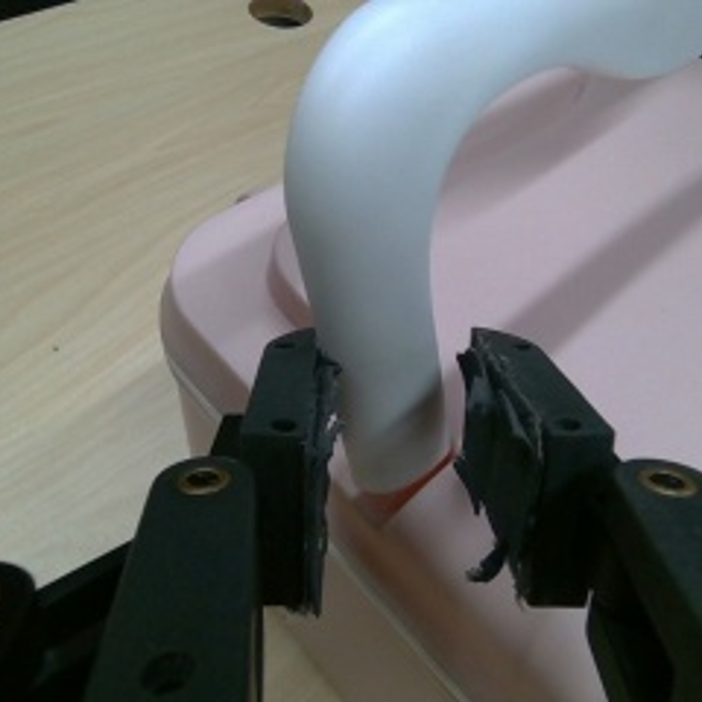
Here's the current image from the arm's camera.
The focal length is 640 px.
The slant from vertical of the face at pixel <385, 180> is 32 degrees.
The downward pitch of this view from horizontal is 55 degrees.
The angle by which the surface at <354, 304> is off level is 73 degrees.
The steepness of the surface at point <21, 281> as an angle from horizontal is 0 degrees.
